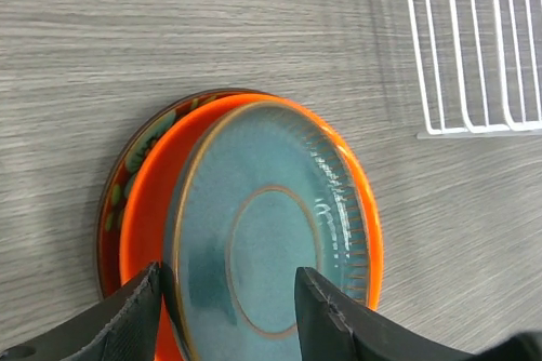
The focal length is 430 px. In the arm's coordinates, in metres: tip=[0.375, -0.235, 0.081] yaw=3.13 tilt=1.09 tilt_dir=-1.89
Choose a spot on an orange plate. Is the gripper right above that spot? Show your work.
Orange plate: at (141, 244)
Where the gripper would land: (209, 275)
Offset right in the picture ≈ -0.024 m
Offset up in the picture ≈ 0.012 m
Picture right, in the arm's axes = (cos(yaw), sin(yaw)) = (cos(3.13), sin(3.13)) = (-1.000, 0.012)
Picture up, in the arm's axes = (-sin(yaw), cos(yaw)) = (-0.012, -1.000)
Move = offset right × picture right + offset up × picture up = -0.024 × (-1.000, 0.012) + 0.012 × (-0.012, -1.000) = (0.024, -0.012) m
Target = tip + move = (0.375, -0.235) + (0.024, -0.012) = (0.399, -0.247) m
Length of the move = √(0.024² + (-0.012)²) = 0.027 m
Lined up (within 0.02 m)? 0.027 ≥ 0.02, so no
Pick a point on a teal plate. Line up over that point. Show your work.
Teal plate: at (264, 206)
Where the gripper would land: (209, 275)
Offset right in the picture ≈ 0.030 m
Offset up in the picture ≈ 0.030 m
Picture right, in the arm's axes = (cos(yaw), sin(yaw)) = (cos(3.13), sin(3.13)) = (-1.000, 0.012)
Picture up, in the arm's axes = (-sin(yaw), cos(yaw)) = (-0.012, -1.000)
Move = offset right × picture right + offset up × picture up = 0.030 × (-1.000, 0.012) + 0.030 × (-0.012, -1.000) = (-0.030, -0.030) m
Target = tip + move = (0.375, -0.235) + (-0.030, -0.030) = (0.345, -0.265) m
Length of the move = √((-0.030)² + (-0.030)²) = 0.042 m
Lined up before moving (within 0.02 m)? 0.042 ≥ 0.02, so no
